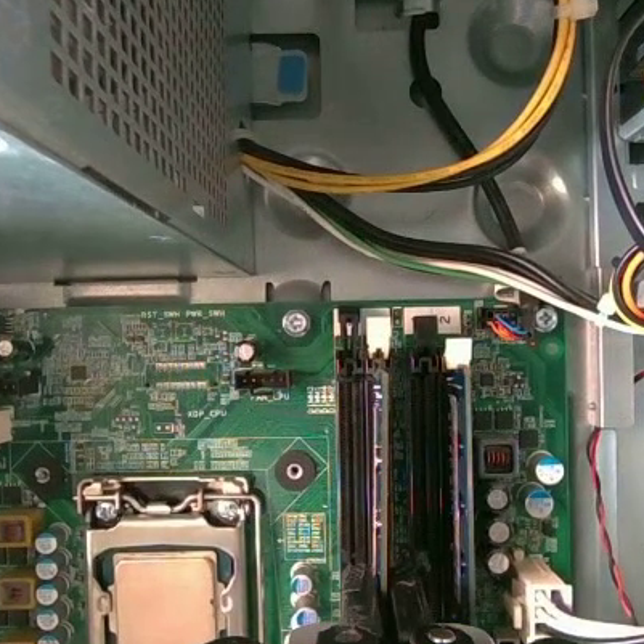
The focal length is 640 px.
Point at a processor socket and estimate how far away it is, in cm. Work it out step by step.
Location: (163, 598)
Edges: (88, 585), (261, 573)
Apparent span = √((261 - 88)² + (585 - 573)²) = 173 px
True span ≈ 5.0 cm
Depth = focal length · true span / apparent span = 640 · 5.0 / 173 = 18.5 cm
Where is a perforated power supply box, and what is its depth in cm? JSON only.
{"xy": [105, 93], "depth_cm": 7.9}
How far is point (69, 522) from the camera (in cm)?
18.6
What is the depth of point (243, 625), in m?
0.18
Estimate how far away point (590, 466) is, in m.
0.19
